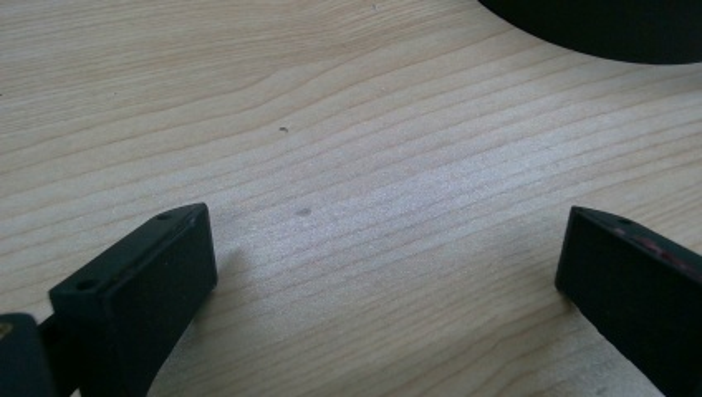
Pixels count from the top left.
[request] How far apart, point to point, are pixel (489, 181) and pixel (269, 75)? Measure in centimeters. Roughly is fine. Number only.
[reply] 9
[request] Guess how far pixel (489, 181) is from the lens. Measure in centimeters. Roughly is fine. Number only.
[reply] 12
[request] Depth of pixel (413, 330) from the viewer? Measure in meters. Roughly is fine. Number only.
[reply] 0.10
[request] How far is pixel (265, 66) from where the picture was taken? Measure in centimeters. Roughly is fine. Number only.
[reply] 14
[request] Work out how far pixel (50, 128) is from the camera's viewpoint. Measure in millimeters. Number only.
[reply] 122
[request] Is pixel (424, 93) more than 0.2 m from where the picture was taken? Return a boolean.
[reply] false
